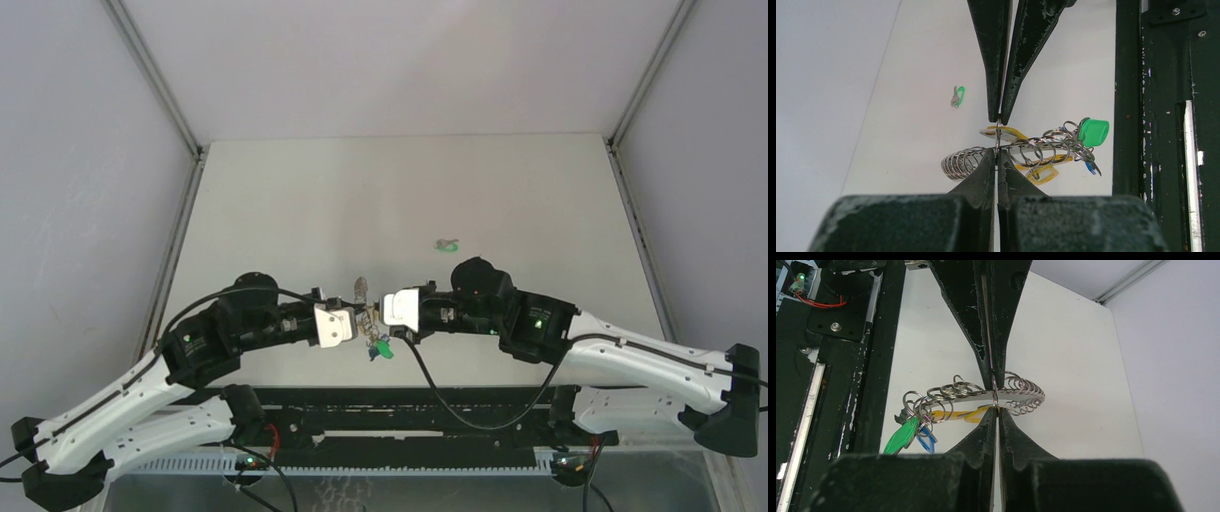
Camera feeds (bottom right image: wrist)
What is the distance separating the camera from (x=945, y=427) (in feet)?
1.298

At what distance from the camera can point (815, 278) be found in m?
0.361

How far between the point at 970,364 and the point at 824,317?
0.818 ft

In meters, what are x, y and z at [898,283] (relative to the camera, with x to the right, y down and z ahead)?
(-0.200, -0.200, 0.438)

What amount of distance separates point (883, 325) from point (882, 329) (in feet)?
0.033

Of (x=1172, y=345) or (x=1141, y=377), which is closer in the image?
(x=1172, y=345)

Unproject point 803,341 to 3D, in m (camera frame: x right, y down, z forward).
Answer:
(-0.286, -0.064, 0.325)

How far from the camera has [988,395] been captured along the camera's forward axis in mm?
158

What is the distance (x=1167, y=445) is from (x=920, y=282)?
747 mm

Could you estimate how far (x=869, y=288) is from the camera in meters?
0.384

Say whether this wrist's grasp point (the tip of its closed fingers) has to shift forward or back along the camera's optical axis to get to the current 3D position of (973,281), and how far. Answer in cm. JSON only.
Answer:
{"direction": "back", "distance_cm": 4.8}

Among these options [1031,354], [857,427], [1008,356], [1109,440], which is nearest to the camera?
[857,427]

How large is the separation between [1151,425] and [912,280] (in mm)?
736

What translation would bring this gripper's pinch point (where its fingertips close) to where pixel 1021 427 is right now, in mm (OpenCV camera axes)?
(47, 70, 326)

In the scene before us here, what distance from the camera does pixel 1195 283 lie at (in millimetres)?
611

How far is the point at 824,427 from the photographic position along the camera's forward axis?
1.013 feet

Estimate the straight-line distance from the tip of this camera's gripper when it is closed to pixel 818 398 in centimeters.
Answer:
30.4

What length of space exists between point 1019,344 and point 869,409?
34.8cm

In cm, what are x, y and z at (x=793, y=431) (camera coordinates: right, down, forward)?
(-26.9, 6.0, 29.1)

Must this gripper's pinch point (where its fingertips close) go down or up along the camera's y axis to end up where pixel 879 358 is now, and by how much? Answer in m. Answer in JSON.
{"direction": "up", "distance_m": 0.063}

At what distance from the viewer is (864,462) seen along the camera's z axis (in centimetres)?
3.3

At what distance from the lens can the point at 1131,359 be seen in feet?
2.429

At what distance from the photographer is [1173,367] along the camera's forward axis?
62.8 centimetres

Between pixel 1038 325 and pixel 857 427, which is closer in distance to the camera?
pixel 857 427

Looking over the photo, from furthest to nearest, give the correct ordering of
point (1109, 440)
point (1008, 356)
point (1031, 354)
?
point (1109, 440), point (1031, 354), point (1008, 356)

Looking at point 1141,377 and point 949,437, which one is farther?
point 1141,377

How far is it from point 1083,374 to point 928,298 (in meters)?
0.448
